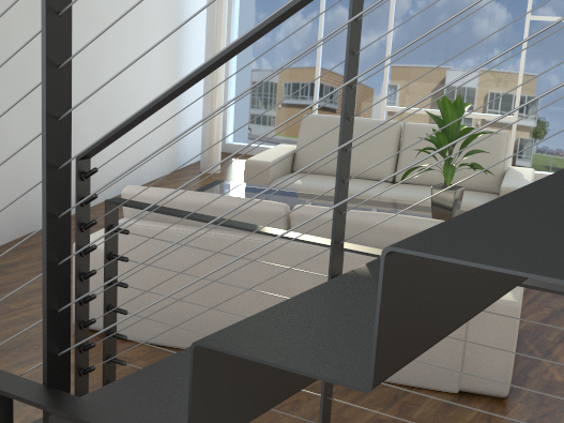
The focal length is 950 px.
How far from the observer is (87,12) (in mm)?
5312

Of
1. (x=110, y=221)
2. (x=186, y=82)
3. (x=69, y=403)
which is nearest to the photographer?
(x=69, y=403)

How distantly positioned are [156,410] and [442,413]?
6.06 ft

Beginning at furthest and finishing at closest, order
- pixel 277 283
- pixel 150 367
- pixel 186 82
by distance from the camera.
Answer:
pixel 277 283, pixel 186 82, pixel 150 367

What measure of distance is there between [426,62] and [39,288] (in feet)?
14.1

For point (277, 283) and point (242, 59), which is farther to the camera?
point (242, 59)

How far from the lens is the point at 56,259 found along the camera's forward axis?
1.30m

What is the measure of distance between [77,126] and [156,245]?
7.16 ft

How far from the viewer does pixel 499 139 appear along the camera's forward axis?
5687mm

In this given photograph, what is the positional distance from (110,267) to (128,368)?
755 millimetres

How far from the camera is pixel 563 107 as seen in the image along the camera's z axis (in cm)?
726

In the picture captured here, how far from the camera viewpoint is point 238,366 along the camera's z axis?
50.1 inches

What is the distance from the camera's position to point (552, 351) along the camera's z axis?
366 centimetres

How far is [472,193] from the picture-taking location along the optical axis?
18.1 feet

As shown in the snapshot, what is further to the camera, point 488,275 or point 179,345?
point 179,345

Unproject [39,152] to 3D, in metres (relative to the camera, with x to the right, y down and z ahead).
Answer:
(-1.27, -0.31, 4.94)

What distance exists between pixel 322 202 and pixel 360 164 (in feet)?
3.74

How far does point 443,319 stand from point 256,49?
22.0 feet

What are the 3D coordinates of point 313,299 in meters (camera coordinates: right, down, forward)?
(0.04, 0.13, 1.37)

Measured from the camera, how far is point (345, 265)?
3.20m

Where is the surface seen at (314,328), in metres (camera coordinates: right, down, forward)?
(0.04, 0.15, 1.24)

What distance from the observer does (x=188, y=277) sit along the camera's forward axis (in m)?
3.35

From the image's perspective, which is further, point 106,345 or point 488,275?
point 106,345
